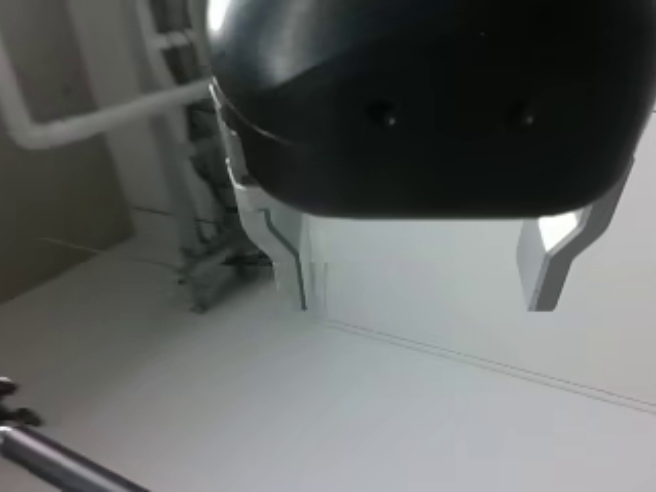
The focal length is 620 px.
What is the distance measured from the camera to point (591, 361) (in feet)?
4.582

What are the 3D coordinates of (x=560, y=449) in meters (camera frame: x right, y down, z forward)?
(0.506, 0.444, 1.316)

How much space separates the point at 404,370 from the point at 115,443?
72.6cm

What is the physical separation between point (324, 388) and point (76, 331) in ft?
2.830

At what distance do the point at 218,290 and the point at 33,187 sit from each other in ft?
2.342

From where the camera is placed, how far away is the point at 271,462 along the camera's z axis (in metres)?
1.387

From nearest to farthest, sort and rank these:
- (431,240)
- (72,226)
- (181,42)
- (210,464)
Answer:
1. (210,464)
2. (431,240)
3. (181,42)
4. (72,226)

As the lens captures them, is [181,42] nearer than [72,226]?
Yes

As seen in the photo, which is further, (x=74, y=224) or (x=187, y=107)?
(x=74, y=224)

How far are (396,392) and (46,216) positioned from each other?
1.426m

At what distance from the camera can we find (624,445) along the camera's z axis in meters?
1.306

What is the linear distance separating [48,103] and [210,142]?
0.701 m

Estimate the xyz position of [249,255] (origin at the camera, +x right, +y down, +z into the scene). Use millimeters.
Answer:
(-263, 31, 2108)

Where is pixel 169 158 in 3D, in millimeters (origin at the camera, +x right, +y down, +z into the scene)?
(-460, -253, 1862)

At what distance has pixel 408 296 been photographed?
1.632 m

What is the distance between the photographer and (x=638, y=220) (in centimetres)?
119.4

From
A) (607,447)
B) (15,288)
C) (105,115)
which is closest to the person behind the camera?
(607,447)

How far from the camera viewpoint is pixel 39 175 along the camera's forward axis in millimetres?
2211

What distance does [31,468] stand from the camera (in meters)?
0.536

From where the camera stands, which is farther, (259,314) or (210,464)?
(259,314)

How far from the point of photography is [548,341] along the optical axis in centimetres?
143.9

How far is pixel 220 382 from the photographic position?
1.665 metres

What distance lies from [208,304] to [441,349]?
80.1 cm
